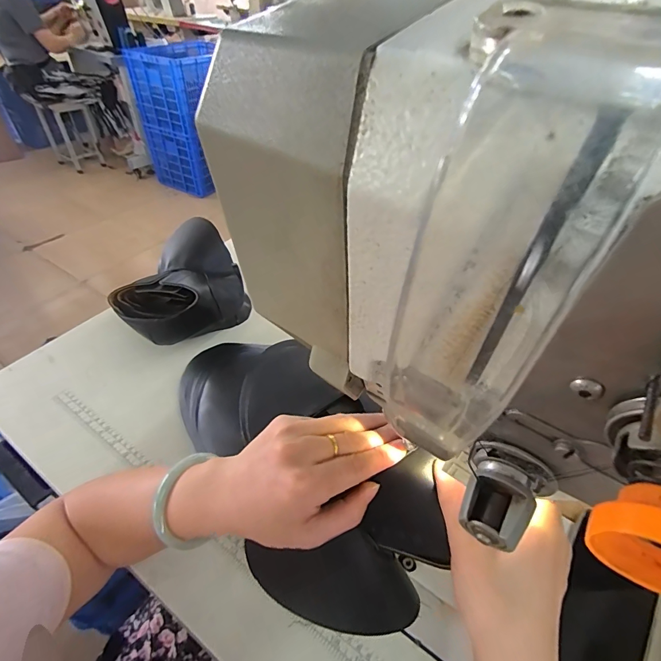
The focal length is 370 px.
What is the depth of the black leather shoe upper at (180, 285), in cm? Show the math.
Endpoints: (123, 321), (217, 229)
Real size ≈ 20.5 cm
Size in the image = sqrt((217 - 123)^2 + (321 - 229)^2) = 132 px
Distance = focal length * real size / size in the image = 370 * 20.5 / 132 = 57.5 cm
